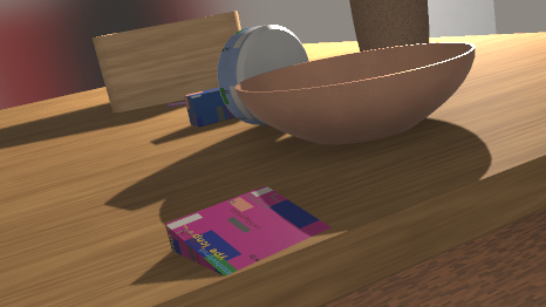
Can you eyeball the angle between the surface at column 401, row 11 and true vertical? 2 degrees
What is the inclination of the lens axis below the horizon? 13 degrees
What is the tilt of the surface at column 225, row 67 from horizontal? 68 degrees
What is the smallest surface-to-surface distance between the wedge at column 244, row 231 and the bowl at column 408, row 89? 0.086 metres
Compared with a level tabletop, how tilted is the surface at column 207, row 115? 90 degrees
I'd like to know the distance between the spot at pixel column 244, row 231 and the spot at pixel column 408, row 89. 0.157 metres
